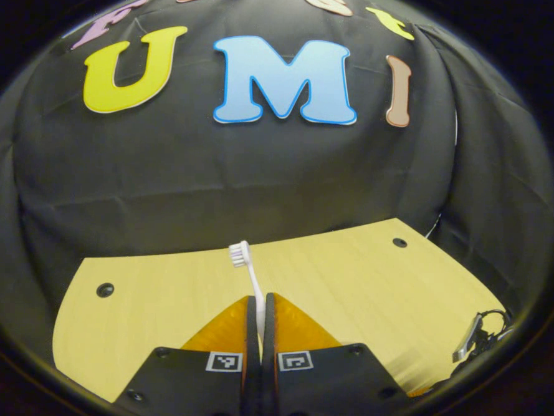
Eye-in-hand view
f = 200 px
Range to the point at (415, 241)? ~0.606 meters.
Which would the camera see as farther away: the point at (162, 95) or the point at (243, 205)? The point at (243, 205).
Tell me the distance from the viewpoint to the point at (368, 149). ~0.572 meters.
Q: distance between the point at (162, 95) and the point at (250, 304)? ~0.490 meters.
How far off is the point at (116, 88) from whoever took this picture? ~0.277 meters.
